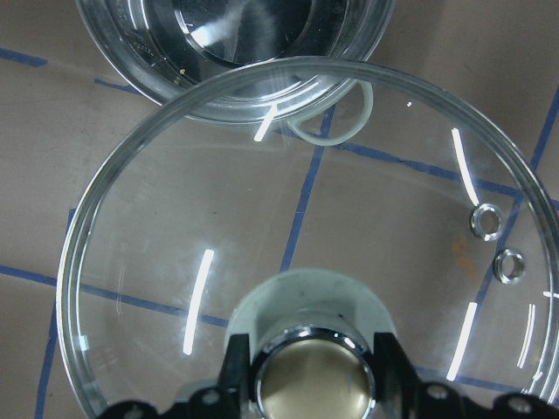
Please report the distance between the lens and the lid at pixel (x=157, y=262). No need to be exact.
About 41 cm.
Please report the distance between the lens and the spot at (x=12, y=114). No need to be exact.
About 43 cm.
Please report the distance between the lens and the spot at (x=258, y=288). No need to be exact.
About 16 cm.
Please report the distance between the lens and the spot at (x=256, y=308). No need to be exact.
About 16 cm.
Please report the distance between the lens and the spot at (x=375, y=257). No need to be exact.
About 47 cm.
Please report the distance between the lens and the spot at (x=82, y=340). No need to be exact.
About 19 cm.
